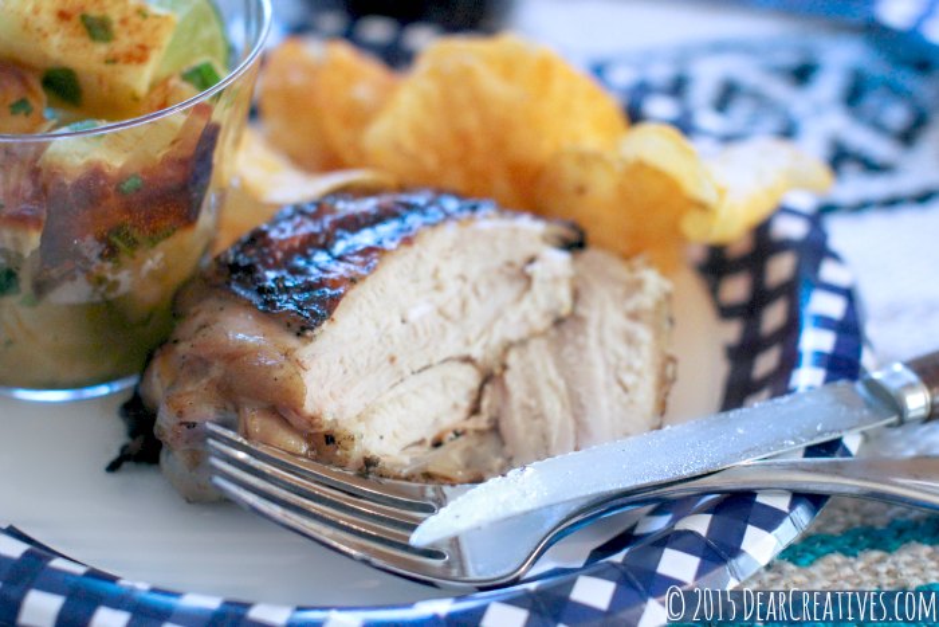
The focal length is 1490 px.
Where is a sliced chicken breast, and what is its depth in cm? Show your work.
Pixel: (411, 340)
Edge pixels: (157, 352), (668, 324)
Size in the image = sqrt((668 - 157)**2 + (352 - 324)**2) = 512 px
Real size ~ 10.1 cm
Depth = focal length * real size / size in the image = 1490 * 10.1 / 512 = 29.4 cm
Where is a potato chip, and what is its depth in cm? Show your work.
Pixel: (672, 191)
Edge pixels: (538, 202), (831, 177)
Size in the image = sqrt((831 - 538)**2 + (202 - 177)**2) = 294 px
Real size ~ 6.6 cm
Depth = focal length * real size / size in the image = 1490 * 6.6 / 294 = 33.4 cm
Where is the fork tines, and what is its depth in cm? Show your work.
Pixel: (325, 501)
Edge pixels: (209, 455), (446, 555)
Size in the image = sqrt((446 - 209)**2 + (555 - 455)**2) = 257 px
Real size ~ 4.6 cm
Depth = focal length * real size / size in the image = 1490 * 4.6 / 257 = 26.7 cm
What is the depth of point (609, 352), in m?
0.31
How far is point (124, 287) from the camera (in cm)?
28.3
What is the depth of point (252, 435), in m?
0.27
